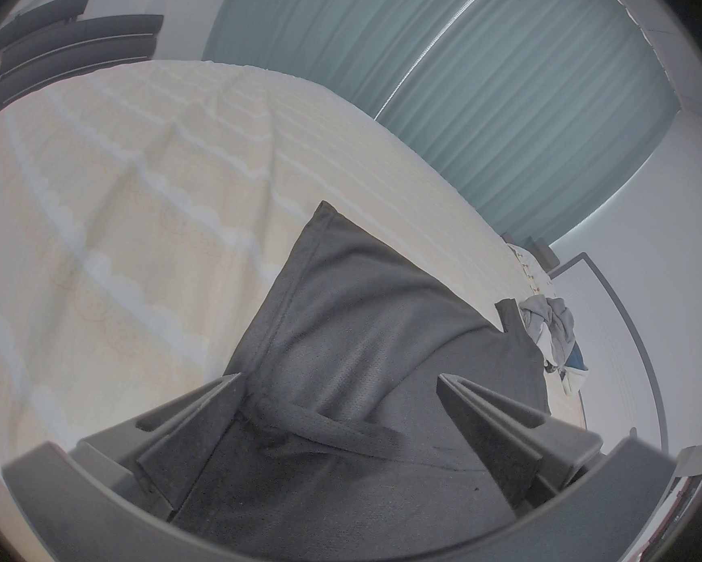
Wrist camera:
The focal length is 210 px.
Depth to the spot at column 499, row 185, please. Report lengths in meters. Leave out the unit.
1.273
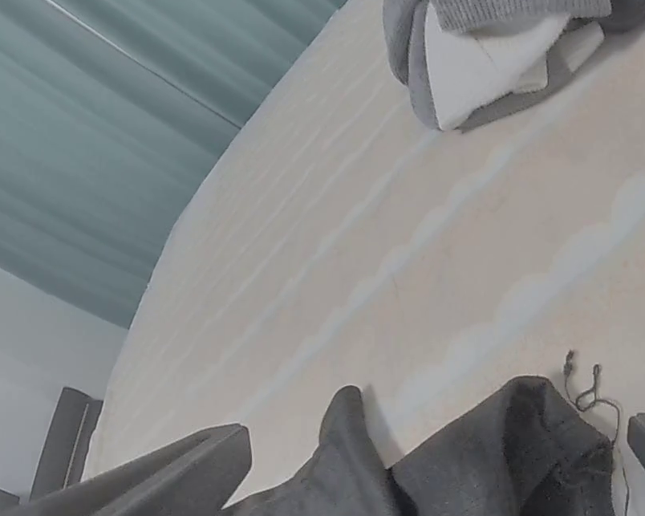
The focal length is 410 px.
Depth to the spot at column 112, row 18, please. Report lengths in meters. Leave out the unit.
1.318
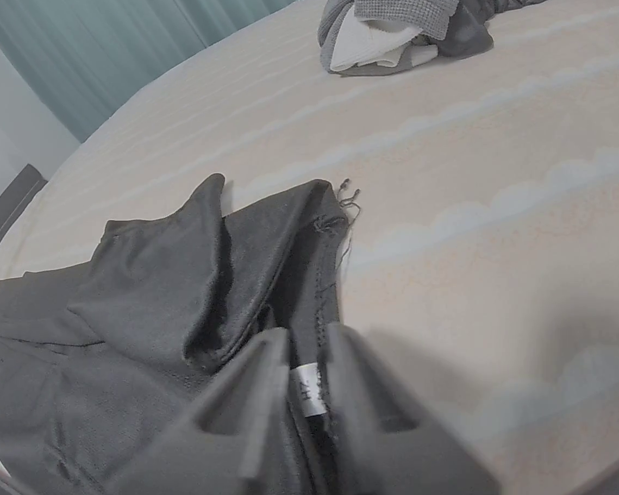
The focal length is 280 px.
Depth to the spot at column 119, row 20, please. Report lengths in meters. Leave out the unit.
1.087
